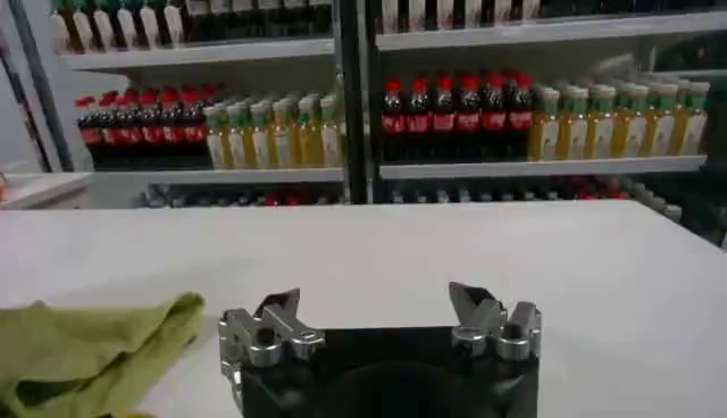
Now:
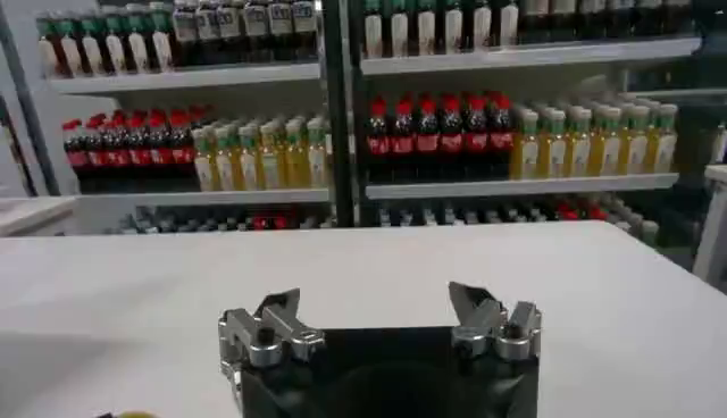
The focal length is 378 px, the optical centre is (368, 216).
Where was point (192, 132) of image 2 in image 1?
[204, 109]
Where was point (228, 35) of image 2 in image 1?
[241, 9]
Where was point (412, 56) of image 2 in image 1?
[430, 30]
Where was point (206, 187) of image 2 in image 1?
[218, 166]
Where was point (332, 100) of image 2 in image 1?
[346, 77]
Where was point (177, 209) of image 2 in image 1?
[190, 188]
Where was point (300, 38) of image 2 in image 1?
[314, 11]
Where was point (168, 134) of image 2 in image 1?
[180, 111]
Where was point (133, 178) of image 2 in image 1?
[146, 156]
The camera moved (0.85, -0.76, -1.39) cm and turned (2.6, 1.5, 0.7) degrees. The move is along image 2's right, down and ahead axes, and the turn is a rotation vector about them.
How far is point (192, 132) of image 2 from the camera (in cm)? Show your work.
Same point in image 1: (204, 109)
Lens distortion: small
Corrected for the turn = (204, 109) rotated by (-2.6, -1.5, -0.7) degrees = (193, 128)
Disparity in y = 128 - 132 = -4 px, too small to triangulate
Estimated depth ≈ 115.3 cm
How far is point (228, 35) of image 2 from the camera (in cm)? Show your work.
Same point in image 1: (241, 9)
Lens distortion: small
Corrected for the turn = (241, 9) rotated by (-2.6, -1.5, -0.7) degrees = (231, 31)
Disparity in y = 31 - 35 = -4 px, too small to triangulate
Estimated depth ≈ 108.8 cm
